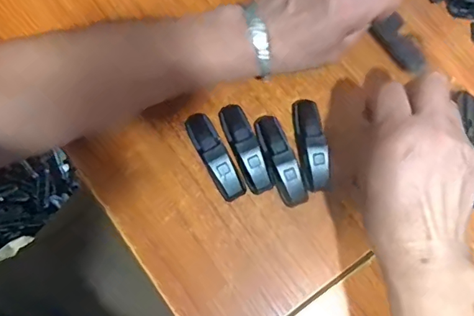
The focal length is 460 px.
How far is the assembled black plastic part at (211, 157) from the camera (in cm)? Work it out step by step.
Edge pixels: (192, 115), (238, 197)
Real size: about 7.6 cm
Size in the image = sqrt((238 - 192)^2 + (197 - 115)^2) = 94 px
Distance from the camera = focal length * real size / size in the image = 460 * 7.6 / 94 = 37.2 cm
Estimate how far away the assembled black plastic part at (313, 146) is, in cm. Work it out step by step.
Edge pixels: (302, 100), (321, 190)
Real size: about 7.5 cm
Size in the image = sqrt((321 - 302)^2 + (190 - 100)^2) = 92 px
Distance from the camera = focal length * real size / size in the image = 460 * 7.5 / 92 = 37.5 cm
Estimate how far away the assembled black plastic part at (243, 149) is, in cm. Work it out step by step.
Edge pixels: (227, 105), (265, 191)
Real size: about 7.5 cm
Size in the image = sqrt((265 - 227)^2 + (191 - 105)^2) = 94 px
Distance from the camera = focal length * real size / size in the image = 460 * 7.5 / 94 = 36.7 cm
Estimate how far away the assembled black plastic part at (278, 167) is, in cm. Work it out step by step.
Edge pixels: (263, 116), (299, 204)
Real size: about 7.6 cm
Size in the image = sqrt((299 - 263)^2 + (204 - 116)^2) = 95 px
Distance from the camera = focal length * real size / size in the image = 460 * 7.6 / 95 = 36.8 cm
